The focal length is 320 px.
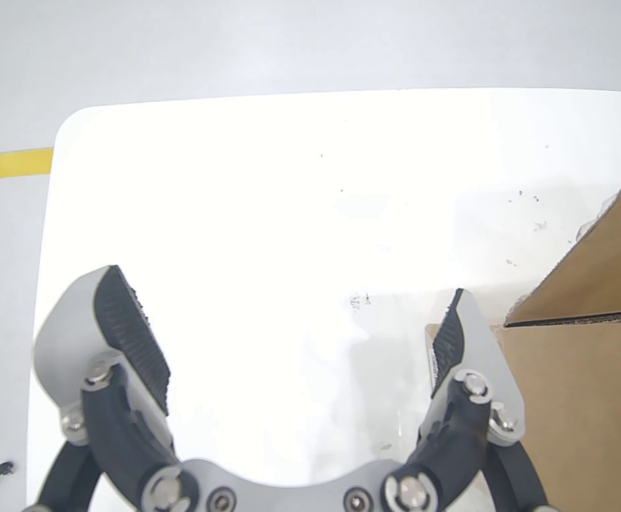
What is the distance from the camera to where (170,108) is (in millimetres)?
446

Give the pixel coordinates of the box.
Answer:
[615,389]

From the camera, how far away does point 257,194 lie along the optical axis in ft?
1.38

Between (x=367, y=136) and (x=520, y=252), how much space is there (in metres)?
0.25

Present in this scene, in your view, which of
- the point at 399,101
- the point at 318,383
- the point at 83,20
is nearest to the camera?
the point at 318,383

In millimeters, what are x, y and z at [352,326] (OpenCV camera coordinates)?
(48, 80, 366)

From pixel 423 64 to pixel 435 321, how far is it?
117.5cm

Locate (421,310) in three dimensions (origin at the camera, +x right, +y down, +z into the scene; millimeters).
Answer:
(129, 63, 378)

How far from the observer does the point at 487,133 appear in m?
0.46

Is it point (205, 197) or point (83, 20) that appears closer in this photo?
point (205, 197)

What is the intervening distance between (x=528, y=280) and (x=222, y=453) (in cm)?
41.5

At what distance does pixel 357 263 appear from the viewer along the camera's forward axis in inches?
15.48

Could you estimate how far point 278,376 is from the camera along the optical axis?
34.6 centimetres

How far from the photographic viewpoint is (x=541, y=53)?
1.23 meters

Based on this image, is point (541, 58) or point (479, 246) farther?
point (541, 58)

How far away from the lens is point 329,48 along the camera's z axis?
122.9 cm

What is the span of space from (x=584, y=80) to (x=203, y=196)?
149.6 centimetres

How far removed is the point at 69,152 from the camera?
417 millimetres
